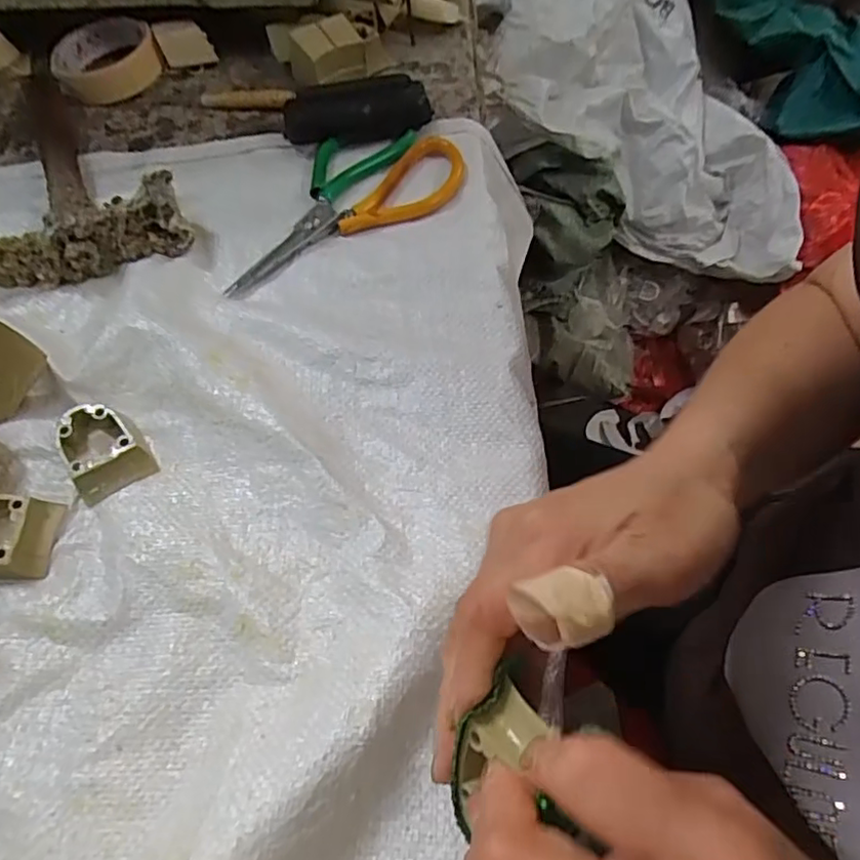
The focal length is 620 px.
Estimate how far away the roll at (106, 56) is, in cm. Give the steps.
Edges: (50, 62), (162, 62)
Real span ~ 9.3 cm
Apparent span = 162 - 50 = 112 px
Depth = focal length * real span / apparent span = 620 * 9.3 / 112 = 51.5 cm
